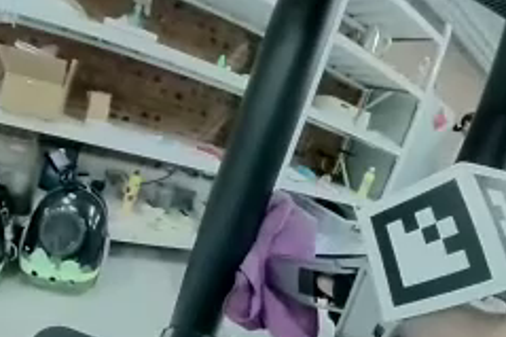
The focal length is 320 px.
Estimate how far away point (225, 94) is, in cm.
213.5
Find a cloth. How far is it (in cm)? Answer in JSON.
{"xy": [286, 310], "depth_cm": 25.5}
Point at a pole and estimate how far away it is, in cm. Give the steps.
Pixel: (263, 134)
Edges: (233, 123), (291, 143)
Span in pixels = sqrt((291 - 233)**2 + (143 - 123)**2) = 61 px
Physical span ~ 4.9 cm
Distance = focal length * physical span / span in pixels = 320 * 4.9 / 61 = 25.7 cm
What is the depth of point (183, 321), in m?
0.287
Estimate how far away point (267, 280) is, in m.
0.272
